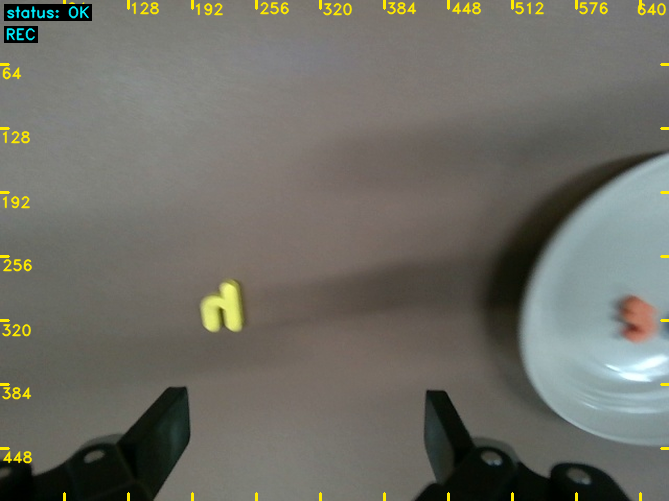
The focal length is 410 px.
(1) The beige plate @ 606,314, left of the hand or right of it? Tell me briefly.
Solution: Aligning the TCP with the beige plate @ 606,314 requires a shift to the right.
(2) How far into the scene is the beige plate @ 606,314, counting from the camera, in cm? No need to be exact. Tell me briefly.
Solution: The camera is separated from the beige plate @ 606,314 by 26 centimetres.
